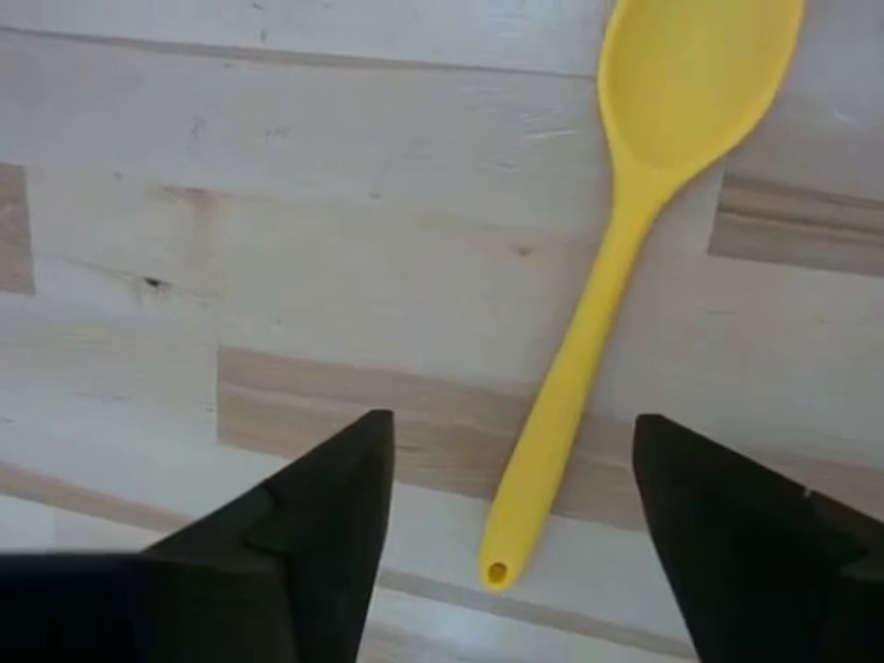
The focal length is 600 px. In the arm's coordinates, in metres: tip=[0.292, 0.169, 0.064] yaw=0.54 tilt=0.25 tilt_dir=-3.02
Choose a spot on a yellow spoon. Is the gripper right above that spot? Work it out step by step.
Yellow spoon: at (608, 315)
Spot straight below the gripper: (553, 331)
Gap right in the picture ≈ 0.016 m
Gap up in the picture ≈ 0.008 m
Picture right, in the arm's axes = (cos(yaw), sin(yaw)) = (cos(0.54), sin(0.54)) = (0.858, 0.514)
Picture up, in the arm's axes = (-sin(yaw), cos(yaw)) = (-0.514, 0.858)
Move = gap right · picture right + gap up · picture up = 0.016 · (0.858, 0.514) + 0.008 · (-0.514, 0.858) = (0.010, 0.015) m
Target = tip + move = (0.292, 0.169) + (0.010, 0.015) = (0.302, 0.184) m
Distance to move = √(0.010² + 0.015²) = 0.018 m
Lined up (within 0.02 m)? 0.018 < 0.02, so yes
